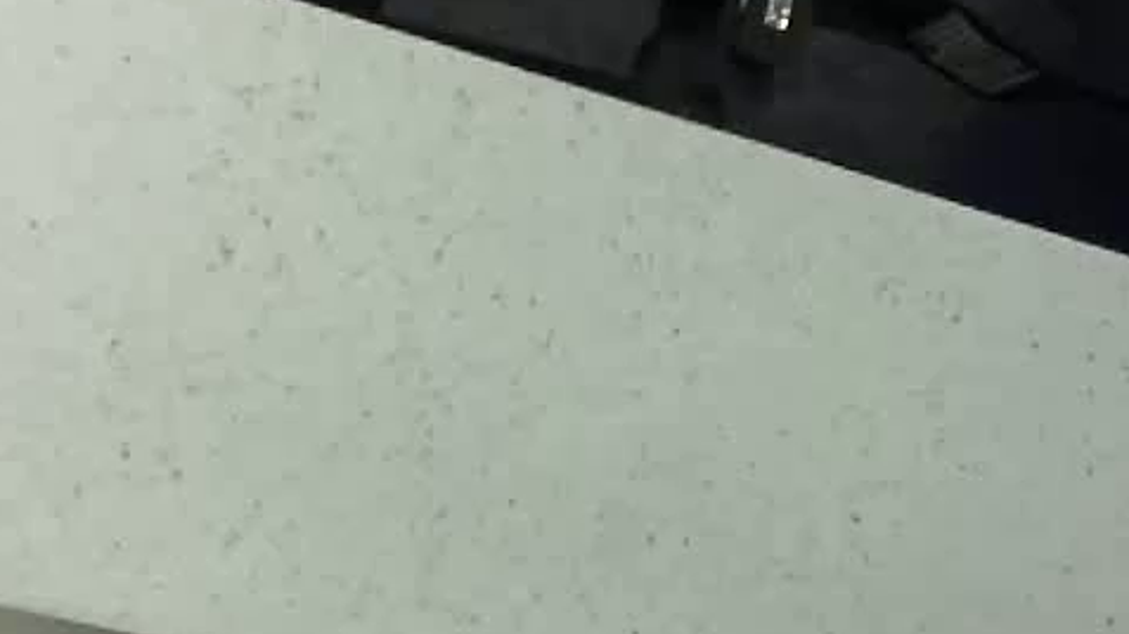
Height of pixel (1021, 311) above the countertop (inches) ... 0
